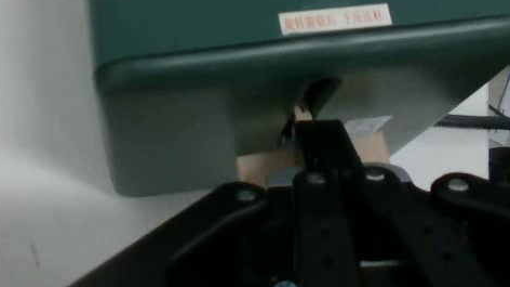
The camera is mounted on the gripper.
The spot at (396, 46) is 0.159 meters above the table.
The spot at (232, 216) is 0.177 meters above the table.
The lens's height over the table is 0.313 meters.
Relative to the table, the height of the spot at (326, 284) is 0.208 meters.
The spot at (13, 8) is 0.000 meters above the table.
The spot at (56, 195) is 0.000 meters above the table.
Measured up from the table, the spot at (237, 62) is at 0.158 meters.
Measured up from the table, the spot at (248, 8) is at 0.161 meters.
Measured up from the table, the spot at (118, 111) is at 0.140 meters.
